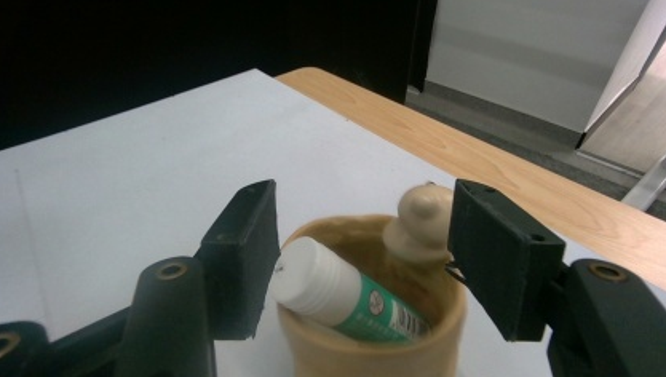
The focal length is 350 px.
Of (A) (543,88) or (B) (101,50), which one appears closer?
(B) (101,50)

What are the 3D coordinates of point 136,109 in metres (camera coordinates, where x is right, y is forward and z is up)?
(-0.241, 0.424, 0.097)

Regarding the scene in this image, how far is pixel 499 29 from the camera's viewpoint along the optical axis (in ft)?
4.131

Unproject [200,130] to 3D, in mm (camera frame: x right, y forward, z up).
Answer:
(-149, 389, 65)

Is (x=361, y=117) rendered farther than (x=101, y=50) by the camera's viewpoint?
No

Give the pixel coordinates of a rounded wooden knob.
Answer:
(422, 218)

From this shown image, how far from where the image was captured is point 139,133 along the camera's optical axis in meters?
0.383

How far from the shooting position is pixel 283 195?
30.4 cm

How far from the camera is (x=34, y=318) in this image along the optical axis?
218mm

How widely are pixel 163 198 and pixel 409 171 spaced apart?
0.223m

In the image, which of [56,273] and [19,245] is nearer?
[56,273]

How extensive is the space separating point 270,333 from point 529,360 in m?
0.148

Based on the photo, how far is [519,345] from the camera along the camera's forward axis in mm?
198

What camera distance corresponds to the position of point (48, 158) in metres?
0.347

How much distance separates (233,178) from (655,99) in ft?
6.234

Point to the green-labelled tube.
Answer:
(339, 296)

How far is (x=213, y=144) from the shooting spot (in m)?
0.367

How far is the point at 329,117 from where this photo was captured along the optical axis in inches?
15.97

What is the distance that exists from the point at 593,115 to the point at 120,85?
141.4 cm
